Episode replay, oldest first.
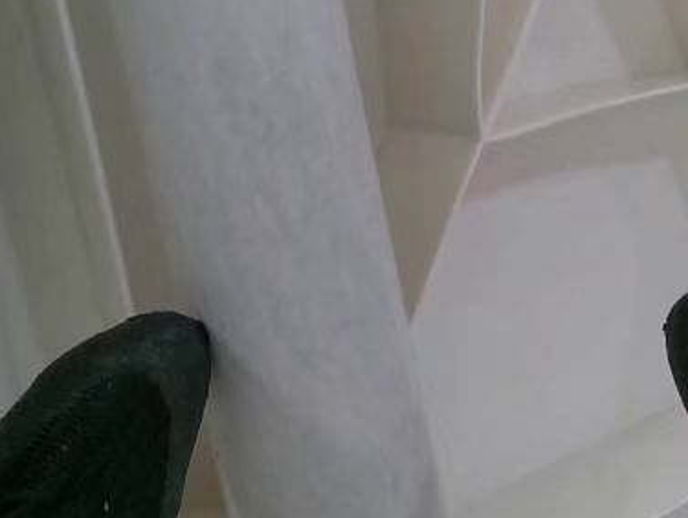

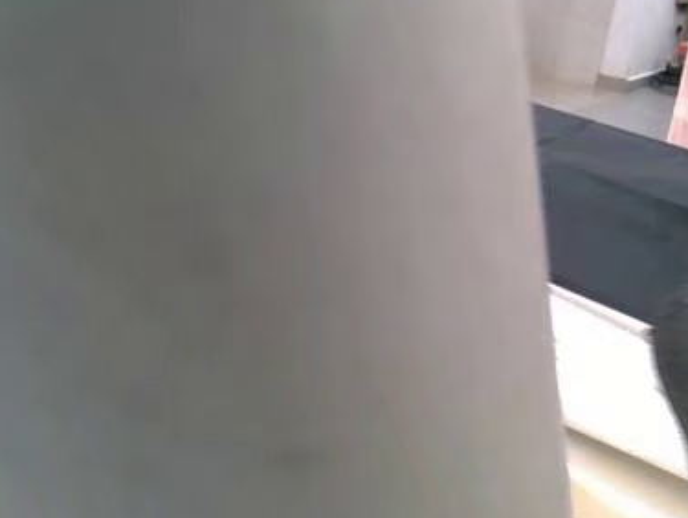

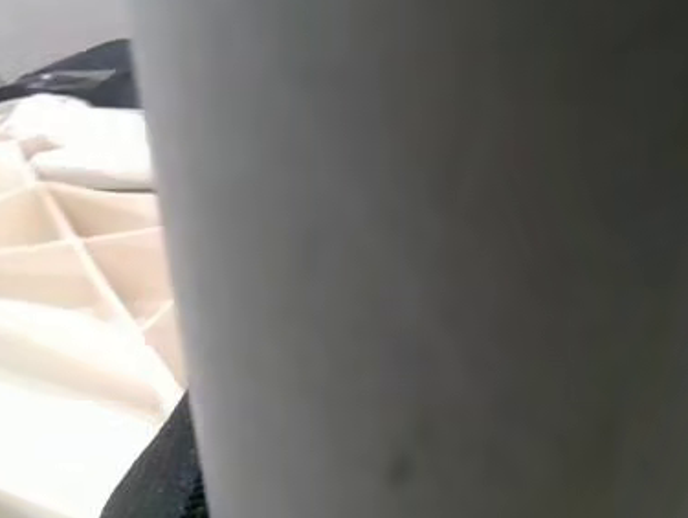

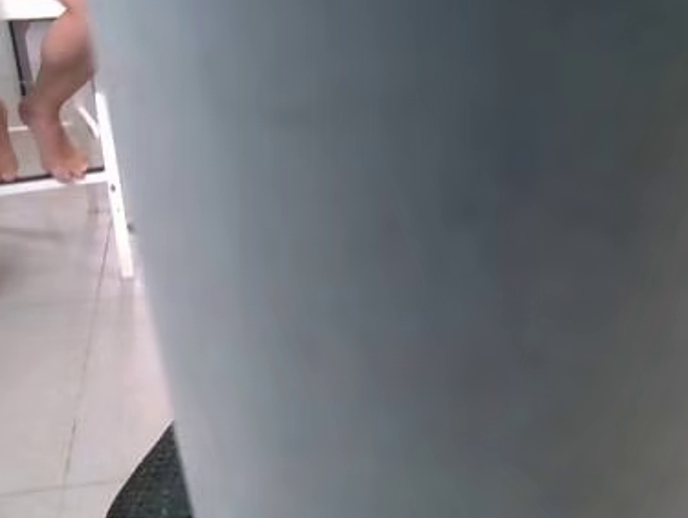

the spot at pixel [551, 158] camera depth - 2.0 inches
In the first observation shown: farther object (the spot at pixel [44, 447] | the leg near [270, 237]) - The leg near [270, 237]
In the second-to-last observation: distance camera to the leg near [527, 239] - 2.1 inches
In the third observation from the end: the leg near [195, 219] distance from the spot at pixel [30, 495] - 1.0 inches
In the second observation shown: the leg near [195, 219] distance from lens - 2.3 inches
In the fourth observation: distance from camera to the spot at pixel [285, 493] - 2.6 inches
